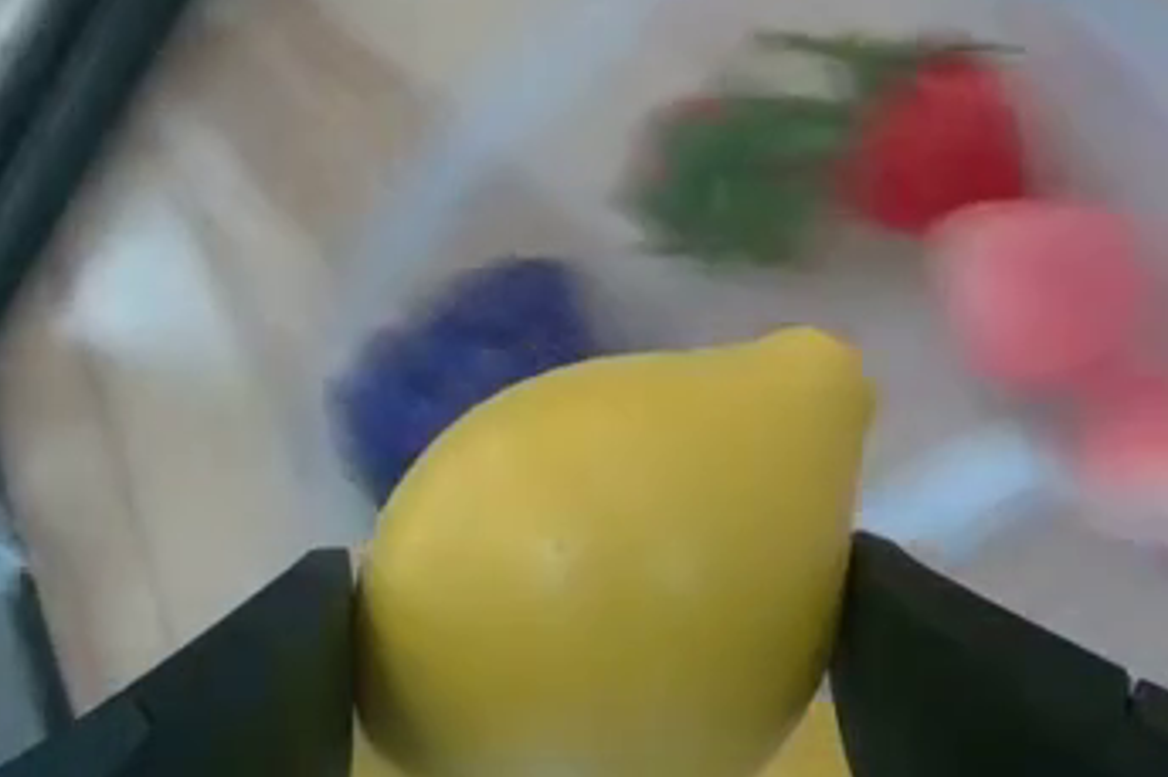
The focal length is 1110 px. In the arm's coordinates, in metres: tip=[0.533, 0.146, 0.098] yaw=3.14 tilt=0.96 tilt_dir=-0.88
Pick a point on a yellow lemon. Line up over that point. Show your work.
Yellow lemon: at (609, 595)
Spot straight below the gripper: (593, 585)
Error right in the picture ≈ 0.011 m
Error up in the picture ≈ -0.003 m
Picture right, in the arm's axes = (cos(yaw), sin(yaw)) = (cos(3.14), sin(3.14)) = (-1.000, 0.002)
Picture up, in the arm's axes = (-sin(yaw), cos(yaw)) = (-0.002, -1.000)
Move = error right · picture right + error up · picture up = 0.011 · (-1.000, 0.002) + (-0.003) · (-0.002, -1.000) = (-0.011, 0.003) m
Goal = tip + move = (0.533, 0.146) + (-0.011, 0.003) = (0.522, 0.149) m
Distance to move = √((-0.011)² + 0.003²) = 0.011 m
Lined up before the move (within 0.02 m)? 0.011 < 0.02, so yes
